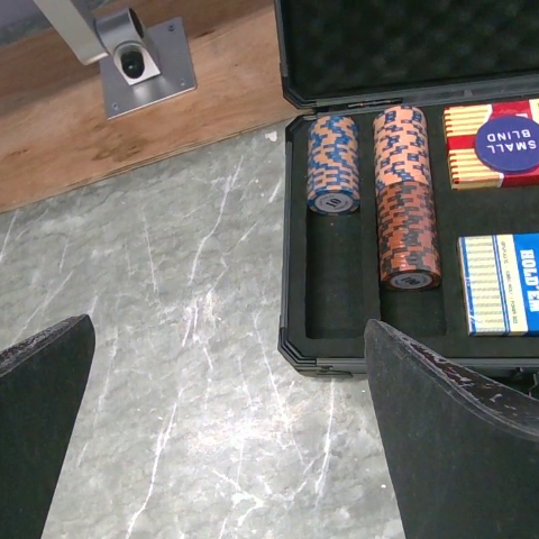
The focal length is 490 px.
What is the distance that the fingertips are from the blue button seen at (511, 143)? No need to be exact.
Answer:
approx. 29 centimeters
Is the lid seen at (365, 47) beyond where the jaws end up after a 10 centimeters advance along their pointing direction? (Y/N)
Answer:
Y
How far sideways must you move the gripper to be aligned with the lid seen at (365, 47)? No need to be exact.
Answer:
right 10 centimeters
